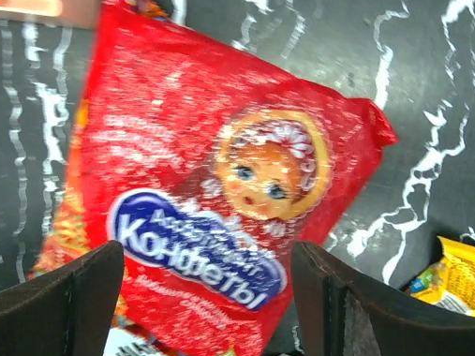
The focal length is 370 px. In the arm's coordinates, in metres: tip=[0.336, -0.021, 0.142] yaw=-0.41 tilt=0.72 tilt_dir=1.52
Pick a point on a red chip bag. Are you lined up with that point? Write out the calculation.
Red chip bag: pixel (217, 212)
Where the gripper would land, going straight down: (249, 206)
Error right in the picture ~ -0.020 m
Error up in the picture ~ -0.004 m
Picture right, in the arm's axes = (cos(yaw), sin(yaw)) = (cos(-0.41), sin(-0.41)) = (0.917, -0.399)
Picture up, in the arm's axes = (-sin(yaw), cos(yaw)) = (0.399, 0.917)
Move = error right * picture right + error up * picture up = -0.020 * (0.917, -0.399) + (-0.004) * (0.399, 0.917) = (-0.020, 0.004) m
Goal = tip + move = (0.336, -0.021) + (-0.020, 0.004) = (0.316, -0.017) m
Distance to move = sqrt((-0.020)**2 + 0.004**2) = 0.02040 m
Lined up (within 0.02 m)? 0.02040 >= 0.02, so no
